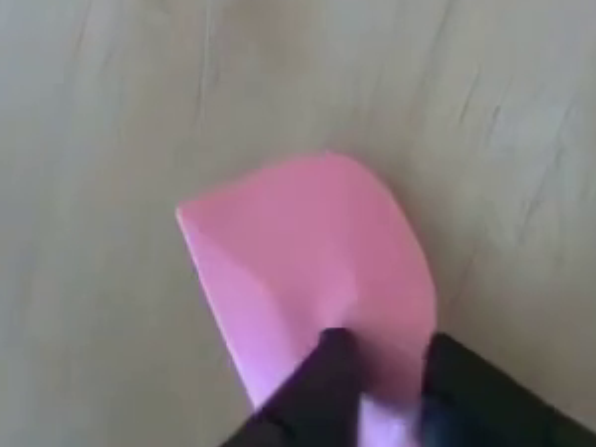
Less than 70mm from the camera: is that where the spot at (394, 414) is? nope
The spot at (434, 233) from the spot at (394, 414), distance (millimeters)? approx. 30mm
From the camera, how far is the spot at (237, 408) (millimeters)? approx. 115mm
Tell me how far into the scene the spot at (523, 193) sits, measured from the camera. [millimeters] approx. 101mm
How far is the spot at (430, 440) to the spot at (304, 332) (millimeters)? approx. 25mm
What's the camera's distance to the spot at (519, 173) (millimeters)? approx. 101mm
